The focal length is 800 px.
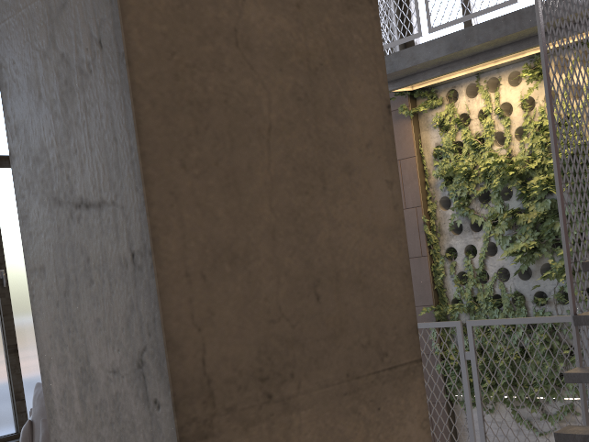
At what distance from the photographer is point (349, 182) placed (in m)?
1.29

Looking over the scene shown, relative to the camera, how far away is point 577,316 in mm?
4503

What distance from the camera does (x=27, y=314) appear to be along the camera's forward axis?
8.57m

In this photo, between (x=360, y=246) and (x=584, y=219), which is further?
(x=584, y=219)

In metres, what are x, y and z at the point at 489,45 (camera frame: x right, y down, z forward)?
(1.58, -1.42, 6.66)

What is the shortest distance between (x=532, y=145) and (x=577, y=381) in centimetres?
346

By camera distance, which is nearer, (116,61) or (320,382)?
(116,61)

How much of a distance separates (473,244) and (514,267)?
0.49 meters

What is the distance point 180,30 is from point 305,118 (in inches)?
9.6

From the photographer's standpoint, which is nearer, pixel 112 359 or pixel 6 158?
pixel 112 359

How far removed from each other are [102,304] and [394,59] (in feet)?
20.9

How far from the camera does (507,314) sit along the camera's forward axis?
7.58 metres

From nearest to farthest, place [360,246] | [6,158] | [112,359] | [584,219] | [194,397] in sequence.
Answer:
[194,397], [112,359], [360,246], [584,219], [6,158]

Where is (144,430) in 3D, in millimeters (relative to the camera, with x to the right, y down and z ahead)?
(-198, 276, 1044)

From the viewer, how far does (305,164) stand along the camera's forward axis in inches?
48.1

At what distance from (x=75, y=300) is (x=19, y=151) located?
0.83 feet

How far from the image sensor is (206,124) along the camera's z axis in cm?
110

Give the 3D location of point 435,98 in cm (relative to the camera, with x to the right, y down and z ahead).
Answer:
(140, -121, 811)

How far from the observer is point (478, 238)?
7.80 meters

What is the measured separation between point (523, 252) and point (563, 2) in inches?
116

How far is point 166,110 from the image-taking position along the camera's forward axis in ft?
3.45

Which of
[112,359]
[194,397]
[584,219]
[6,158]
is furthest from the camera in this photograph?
[6,158]

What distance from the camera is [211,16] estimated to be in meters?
1.13
